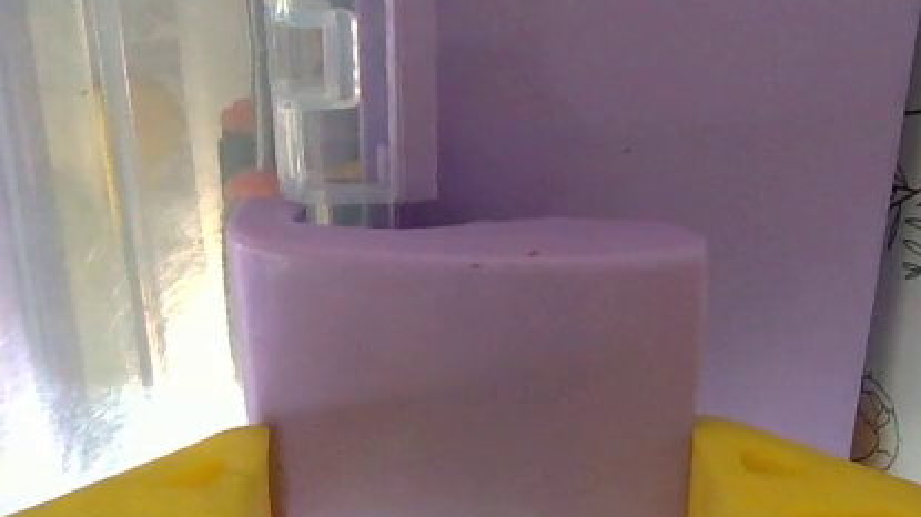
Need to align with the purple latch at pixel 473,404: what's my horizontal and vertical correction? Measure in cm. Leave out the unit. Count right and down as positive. -0.1, -1.4
